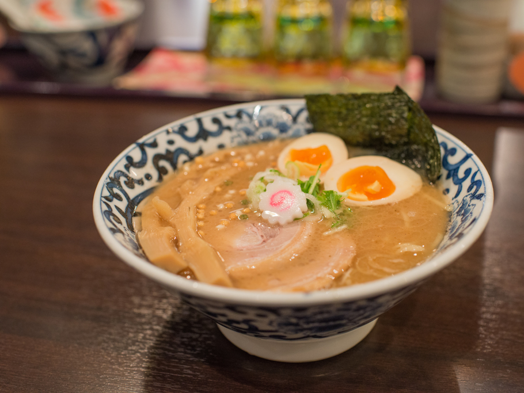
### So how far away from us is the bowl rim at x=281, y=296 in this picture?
Seen from the camera, the bowl rim at x=281, y=296 lies at a depth of 29.2 cm.

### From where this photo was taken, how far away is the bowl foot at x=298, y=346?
The distance between the lens and the bowl foot at x=298, y=346 is 35.7 cm.

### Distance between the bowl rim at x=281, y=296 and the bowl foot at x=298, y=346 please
The distance of the bowl rim at x=281, y=296 from the bowl foot at x=298, y=346 is about 7.5 cm.

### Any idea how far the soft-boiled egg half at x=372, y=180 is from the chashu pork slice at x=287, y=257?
As the crow flies, the soft-boiled egg half at x=372, y=180 to the chashu pork slice at x=287, y=257 is 9.4 cm.

